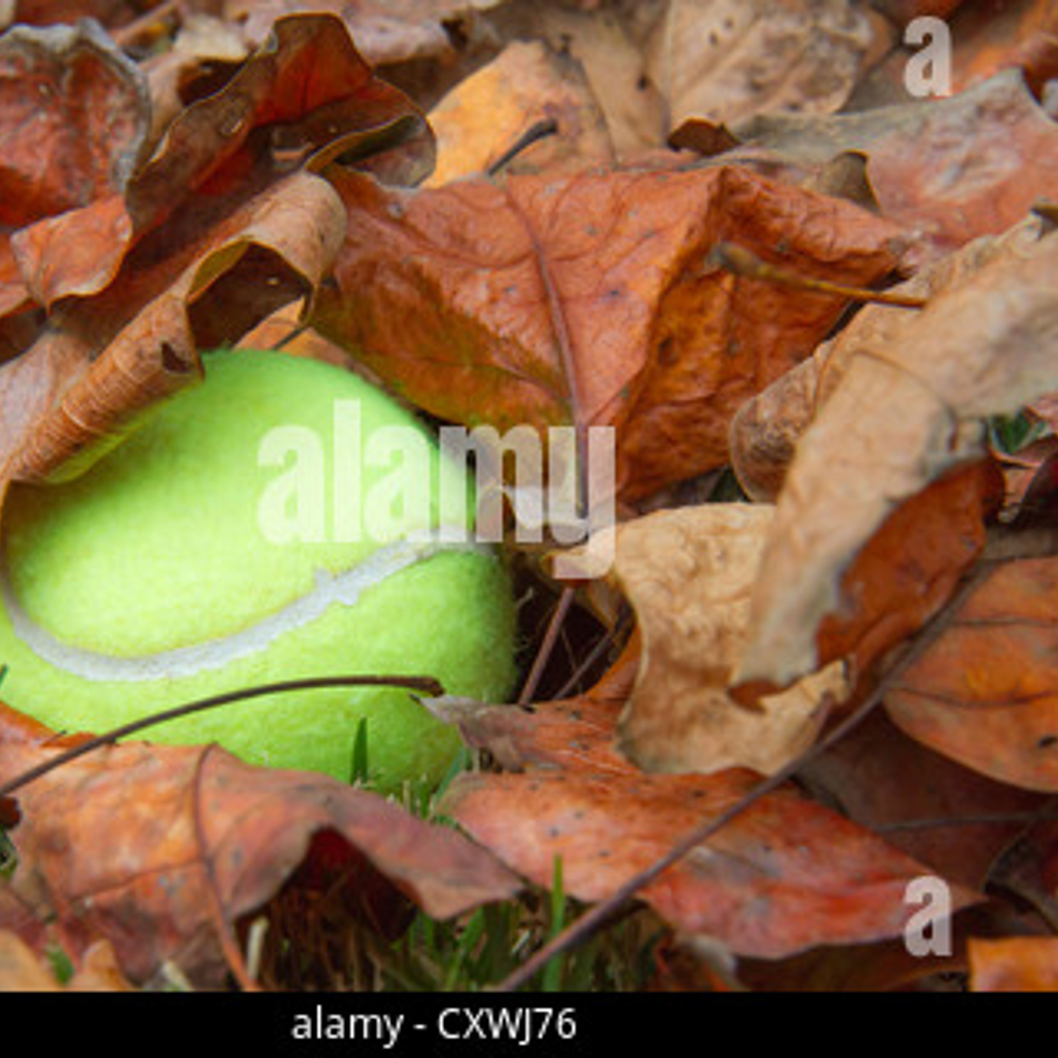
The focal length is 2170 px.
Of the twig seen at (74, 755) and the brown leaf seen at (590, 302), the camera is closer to the twig.
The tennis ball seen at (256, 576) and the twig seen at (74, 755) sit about 0.04 m from each other.
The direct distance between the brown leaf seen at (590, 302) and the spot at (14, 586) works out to 0.09 m.
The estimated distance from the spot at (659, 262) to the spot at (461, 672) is 0.06 m.
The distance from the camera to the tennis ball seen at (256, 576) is 0.27 m.
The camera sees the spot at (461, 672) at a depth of 0.28 m.
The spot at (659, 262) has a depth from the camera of 0.30 m.
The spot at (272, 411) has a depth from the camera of 0.28 m.
